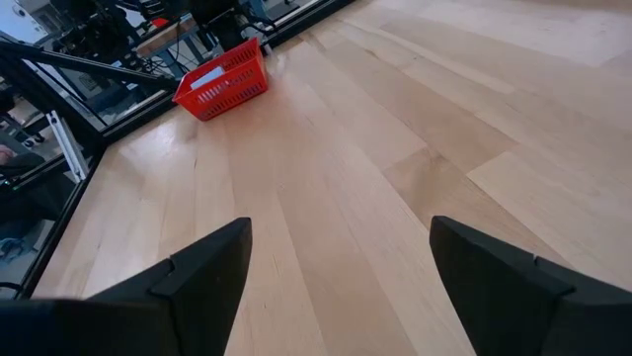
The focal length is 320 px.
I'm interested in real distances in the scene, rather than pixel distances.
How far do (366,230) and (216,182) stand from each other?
8.43 inches

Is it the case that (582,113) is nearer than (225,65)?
Yes

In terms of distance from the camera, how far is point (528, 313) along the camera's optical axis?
0.212 ft

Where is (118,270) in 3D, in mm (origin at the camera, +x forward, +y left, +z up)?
(342, 210, -100)

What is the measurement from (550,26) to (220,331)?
1.314ft

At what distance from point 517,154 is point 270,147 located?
25.5 centimetres

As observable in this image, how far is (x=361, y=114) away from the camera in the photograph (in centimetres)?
35.2

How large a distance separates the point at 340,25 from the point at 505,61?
350 millimetres

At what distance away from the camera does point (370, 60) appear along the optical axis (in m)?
0.43

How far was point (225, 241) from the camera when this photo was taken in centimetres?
8.5

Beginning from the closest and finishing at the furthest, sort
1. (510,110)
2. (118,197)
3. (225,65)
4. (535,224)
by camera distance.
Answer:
(535,224) < (510,110) < (118,197) < (225,65)

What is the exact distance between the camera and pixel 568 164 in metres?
0.21

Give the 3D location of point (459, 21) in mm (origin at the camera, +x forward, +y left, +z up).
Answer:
(405, -185, 198)

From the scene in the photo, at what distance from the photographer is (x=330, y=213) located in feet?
0.89

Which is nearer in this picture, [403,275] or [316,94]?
[403,275]

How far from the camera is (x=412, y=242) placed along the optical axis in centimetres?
21.8

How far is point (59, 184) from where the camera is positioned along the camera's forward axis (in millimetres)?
629
